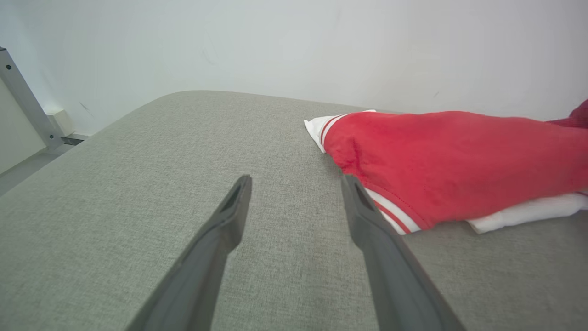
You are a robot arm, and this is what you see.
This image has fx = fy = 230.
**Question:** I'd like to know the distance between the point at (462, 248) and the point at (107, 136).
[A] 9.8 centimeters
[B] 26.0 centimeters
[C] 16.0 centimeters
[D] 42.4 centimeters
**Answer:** D

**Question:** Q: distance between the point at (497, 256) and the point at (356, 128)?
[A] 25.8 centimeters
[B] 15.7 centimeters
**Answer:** B

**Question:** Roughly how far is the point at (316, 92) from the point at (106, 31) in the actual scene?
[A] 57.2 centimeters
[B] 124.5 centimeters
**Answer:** A

